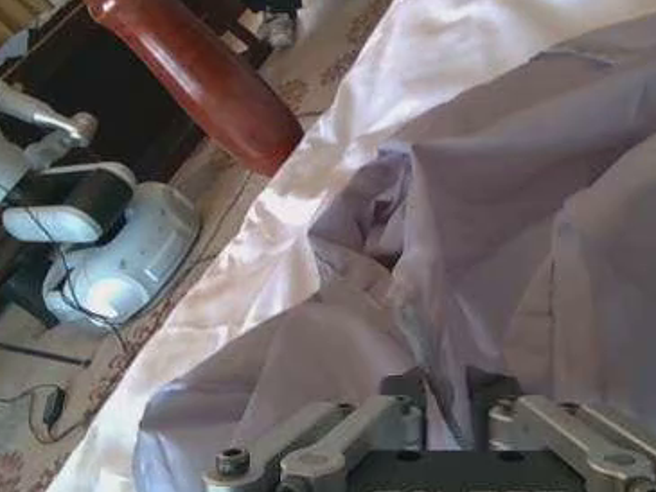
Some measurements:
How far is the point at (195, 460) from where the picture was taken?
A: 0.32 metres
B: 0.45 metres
A: 0.32 metres
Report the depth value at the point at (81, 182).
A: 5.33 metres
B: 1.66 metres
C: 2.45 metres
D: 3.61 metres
C: 2.45 metres
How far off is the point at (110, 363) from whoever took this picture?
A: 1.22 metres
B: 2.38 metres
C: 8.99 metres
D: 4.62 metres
B: 2.38 metres
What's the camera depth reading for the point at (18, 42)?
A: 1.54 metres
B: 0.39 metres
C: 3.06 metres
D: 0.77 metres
C: 3.06 metres
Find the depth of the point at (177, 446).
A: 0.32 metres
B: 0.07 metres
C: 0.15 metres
A: 0.32 metres
